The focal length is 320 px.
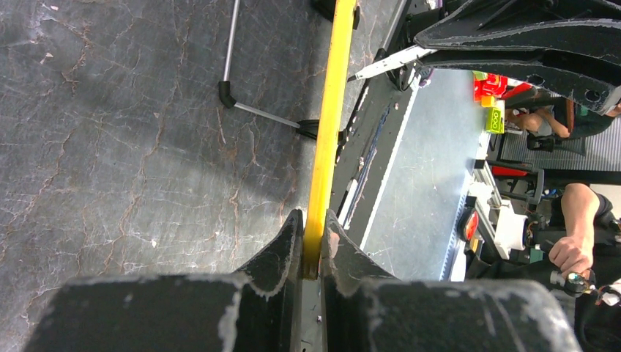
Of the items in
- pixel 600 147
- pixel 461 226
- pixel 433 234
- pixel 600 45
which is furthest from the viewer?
pixel 600 147

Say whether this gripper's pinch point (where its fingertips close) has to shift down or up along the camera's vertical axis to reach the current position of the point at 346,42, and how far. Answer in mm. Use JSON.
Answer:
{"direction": "up", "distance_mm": 65}

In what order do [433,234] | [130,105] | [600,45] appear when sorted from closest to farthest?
[600,45] → [130,105] → [433,234]

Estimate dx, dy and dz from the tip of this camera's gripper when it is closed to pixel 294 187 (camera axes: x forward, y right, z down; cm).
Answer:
(22.6, -2.2, -0.7)

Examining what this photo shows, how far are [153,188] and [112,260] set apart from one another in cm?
6.2

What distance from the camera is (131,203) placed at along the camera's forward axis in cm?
24.7

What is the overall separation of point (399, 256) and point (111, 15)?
1.736 ft

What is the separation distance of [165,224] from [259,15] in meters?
0.226

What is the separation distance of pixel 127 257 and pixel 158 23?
18.8cm

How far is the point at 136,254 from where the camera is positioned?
25.3cm

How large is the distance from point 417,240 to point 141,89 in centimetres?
54.5

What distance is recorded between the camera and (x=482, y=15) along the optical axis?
0.710ft

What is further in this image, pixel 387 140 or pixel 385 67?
pixel 387 140

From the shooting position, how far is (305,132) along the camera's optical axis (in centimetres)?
37.9

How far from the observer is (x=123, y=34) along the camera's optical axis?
23.7 cm

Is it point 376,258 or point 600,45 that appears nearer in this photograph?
point 600,45

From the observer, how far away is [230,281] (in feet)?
0.115

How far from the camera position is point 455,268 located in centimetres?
78.3

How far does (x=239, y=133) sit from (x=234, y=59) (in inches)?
2.81

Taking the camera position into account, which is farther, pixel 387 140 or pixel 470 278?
pixel 470 278

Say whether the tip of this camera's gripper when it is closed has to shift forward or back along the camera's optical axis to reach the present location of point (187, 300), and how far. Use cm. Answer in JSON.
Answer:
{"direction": "back", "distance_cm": 11.6}

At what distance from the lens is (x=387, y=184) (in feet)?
1.736

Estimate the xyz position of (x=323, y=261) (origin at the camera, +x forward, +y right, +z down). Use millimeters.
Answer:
(88, 2, 23)

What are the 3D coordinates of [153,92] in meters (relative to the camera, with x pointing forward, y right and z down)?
(0.255, -0.131, -0.069)

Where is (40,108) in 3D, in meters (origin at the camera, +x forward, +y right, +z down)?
(0.205, -0.180, -0.045)

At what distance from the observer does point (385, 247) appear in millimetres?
536

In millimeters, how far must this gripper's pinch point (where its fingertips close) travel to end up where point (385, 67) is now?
138
